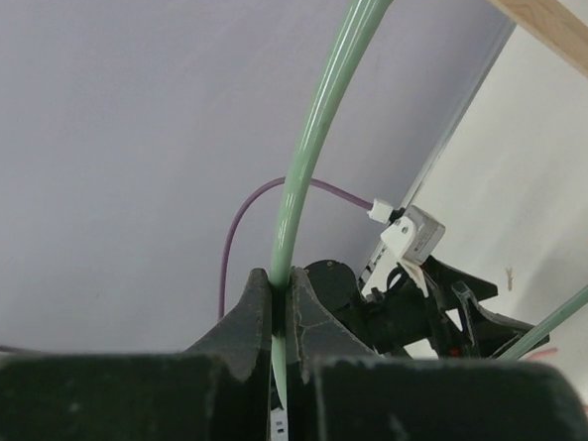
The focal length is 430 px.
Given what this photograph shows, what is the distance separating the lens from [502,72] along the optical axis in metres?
0.668

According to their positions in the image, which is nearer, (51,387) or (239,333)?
(51,387)

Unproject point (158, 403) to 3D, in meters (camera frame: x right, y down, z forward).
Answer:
(-0.010, 0.014, 0.031)

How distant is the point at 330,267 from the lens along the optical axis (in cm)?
38.1

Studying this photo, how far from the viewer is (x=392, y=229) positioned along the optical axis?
1.313 feet

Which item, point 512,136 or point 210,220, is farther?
point 210,220

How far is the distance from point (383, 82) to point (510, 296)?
0.391m

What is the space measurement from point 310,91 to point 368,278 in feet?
1.177

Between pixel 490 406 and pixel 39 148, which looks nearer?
pixel 490 406

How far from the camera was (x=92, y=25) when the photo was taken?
55.1cm

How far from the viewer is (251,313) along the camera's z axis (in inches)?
3.87

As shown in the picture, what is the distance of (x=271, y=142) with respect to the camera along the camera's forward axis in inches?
27.90

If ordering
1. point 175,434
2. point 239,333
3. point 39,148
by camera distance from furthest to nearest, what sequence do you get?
point 39,148
point 239,333
point 175,434

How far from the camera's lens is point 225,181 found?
716mm

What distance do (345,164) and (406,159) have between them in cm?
12.4

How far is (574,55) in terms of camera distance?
33.8 centimetres

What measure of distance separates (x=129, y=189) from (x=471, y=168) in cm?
53.6

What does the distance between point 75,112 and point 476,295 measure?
0.576 meters

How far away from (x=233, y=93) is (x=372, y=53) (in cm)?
23.4

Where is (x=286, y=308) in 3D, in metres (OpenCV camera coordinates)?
(-0.002, 0.021, 0.102)

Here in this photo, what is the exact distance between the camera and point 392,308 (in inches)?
16.29

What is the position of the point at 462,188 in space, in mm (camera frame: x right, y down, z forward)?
(263, -49, 676)

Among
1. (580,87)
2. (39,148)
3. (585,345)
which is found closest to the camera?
(585,345)
